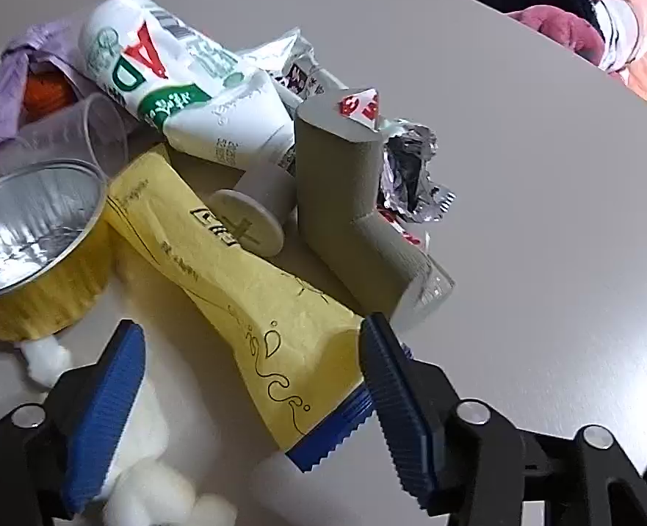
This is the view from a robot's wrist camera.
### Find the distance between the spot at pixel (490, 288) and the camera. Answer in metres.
0.169 m

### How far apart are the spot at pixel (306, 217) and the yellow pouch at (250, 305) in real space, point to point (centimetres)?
4.3 cm

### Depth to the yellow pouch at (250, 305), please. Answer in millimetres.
133 mm

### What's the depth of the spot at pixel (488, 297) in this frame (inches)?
6.6 in

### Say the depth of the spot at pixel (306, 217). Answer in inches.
6.3 in

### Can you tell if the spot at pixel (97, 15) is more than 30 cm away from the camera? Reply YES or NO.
NO

